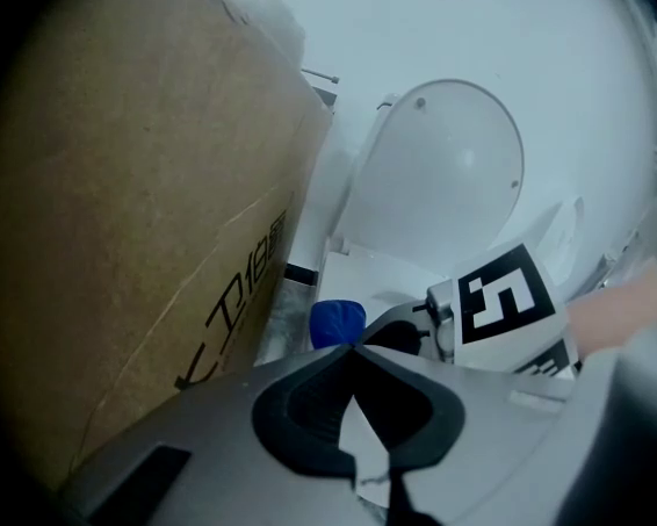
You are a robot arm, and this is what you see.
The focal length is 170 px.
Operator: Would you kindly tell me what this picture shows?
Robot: A gripper's-eye view shows a white toilet with its lid up, a large brown box on the left, a small blue object, and part of someone's arm beside a black-and-white marker on the right.
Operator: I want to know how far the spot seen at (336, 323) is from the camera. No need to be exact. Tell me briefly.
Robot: Somewhere near 19 centimetres.
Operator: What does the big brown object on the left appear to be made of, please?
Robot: It appears to be made of cardboard.
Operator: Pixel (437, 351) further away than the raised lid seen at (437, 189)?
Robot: no
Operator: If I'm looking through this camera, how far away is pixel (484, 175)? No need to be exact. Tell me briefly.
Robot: Roughly 25 centimetres.
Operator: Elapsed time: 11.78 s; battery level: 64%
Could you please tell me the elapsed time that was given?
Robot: 11.78 s
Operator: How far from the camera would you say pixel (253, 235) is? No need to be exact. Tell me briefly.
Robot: Maybe 21 centimetres.
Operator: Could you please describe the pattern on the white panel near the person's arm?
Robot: It has a black square border with a blocky black-and-white pattern inside, like a fiducial marker.
